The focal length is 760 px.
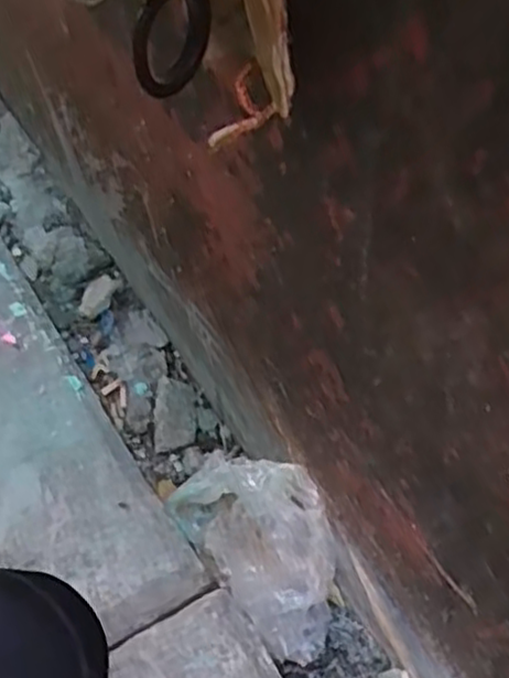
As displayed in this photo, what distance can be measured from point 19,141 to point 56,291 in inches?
9.73

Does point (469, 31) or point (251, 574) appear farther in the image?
point (251, 574)

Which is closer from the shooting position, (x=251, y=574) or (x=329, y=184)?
(x=329, y=184)

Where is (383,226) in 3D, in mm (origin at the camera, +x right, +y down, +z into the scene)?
(61, -52, 375)

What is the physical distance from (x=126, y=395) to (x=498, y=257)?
0.636m

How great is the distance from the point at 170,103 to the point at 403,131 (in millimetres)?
285

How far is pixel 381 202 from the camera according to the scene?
36.7 centimetres

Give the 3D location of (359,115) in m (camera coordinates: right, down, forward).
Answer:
(0.045, -0.096, 0.349)

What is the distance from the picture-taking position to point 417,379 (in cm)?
41.7

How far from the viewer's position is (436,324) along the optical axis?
37.5 centimetres

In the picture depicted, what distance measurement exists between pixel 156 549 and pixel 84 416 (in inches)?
6.93

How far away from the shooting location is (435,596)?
0.550m

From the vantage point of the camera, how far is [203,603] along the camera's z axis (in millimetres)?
686

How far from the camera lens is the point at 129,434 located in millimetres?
876

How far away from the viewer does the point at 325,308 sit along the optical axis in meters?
0.471

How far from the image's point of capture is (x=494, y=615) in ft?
1.542

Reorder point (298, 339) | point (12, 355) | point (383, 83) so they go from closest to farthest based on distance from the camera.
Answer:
point (383, 83) < point (298, 339) < point (12, 355)

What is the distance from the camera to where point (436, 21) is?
0.922ft

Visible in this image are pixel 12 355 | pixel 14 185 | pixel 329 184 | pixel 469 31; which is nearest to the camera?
pixel 469 31

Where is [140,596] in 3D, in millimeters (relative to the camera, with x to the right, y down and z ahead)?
(-108, 244, 694)

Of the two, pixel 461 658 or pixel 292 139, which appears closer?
pixel 292 139

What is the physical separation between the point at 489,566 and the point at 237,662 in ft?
0.976

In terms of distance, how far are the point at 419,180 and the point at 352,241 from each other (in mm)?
81
